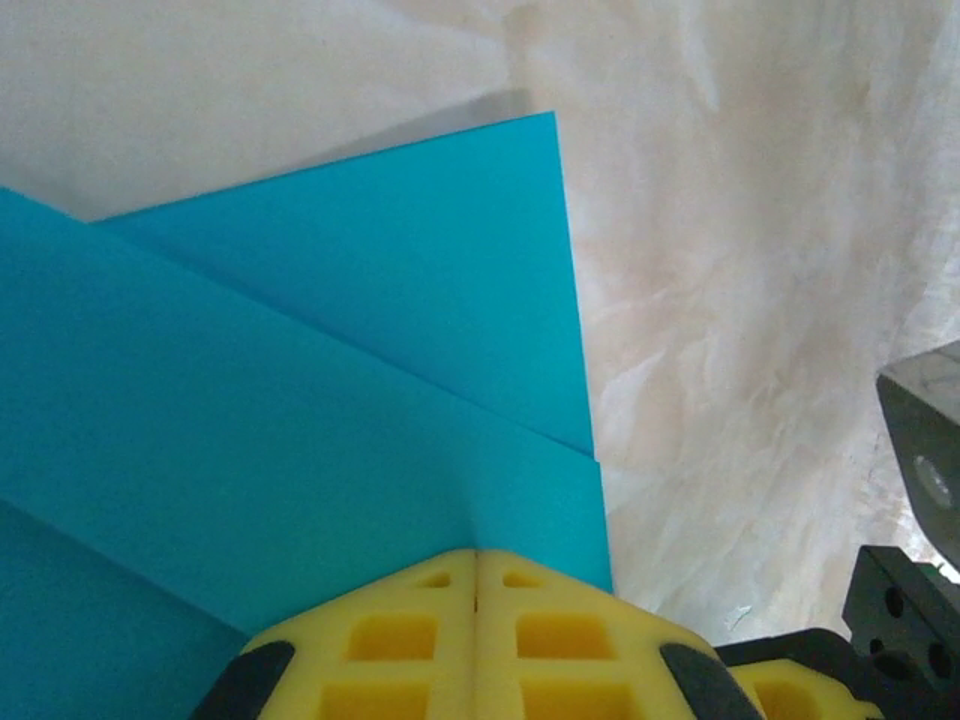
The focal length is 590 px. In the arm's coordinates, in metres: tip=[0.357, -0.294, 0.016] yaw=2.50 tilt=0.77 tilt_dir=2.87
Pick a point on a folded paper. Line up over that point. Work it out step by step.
Folded paper: pixel (302, 407)
Spot straight below the gripper: (472, 579)
Offset right in the image ≈ -0.028 m
Offset up in the image ≈ 0.034 m
Image right, in the arm's axes = (cos(yaw), sin(yaw)) = (cos(2.50), sin(2.50)) = (-0.801, 0.598)
Image up, in the arm's axes = (-sin(yaw), cos(yaw)) = (-0.598, -0.801)
Move = offset right · image right + offset up · image up = -0.028 · (-0.801, 0.598) + 0.034 · (-0.598, -0.801) = (0.002, -0.044) m
New position = tip + move = (0.357, -0.294) + (0.002, -0.044) = (0.359, -0.338) m
Length of the move = √(0.002² + (-0.044)²) = 0.044 m
Lined up to begin with (within 0.02 m)? 0.044 ≥ 0.02, so no
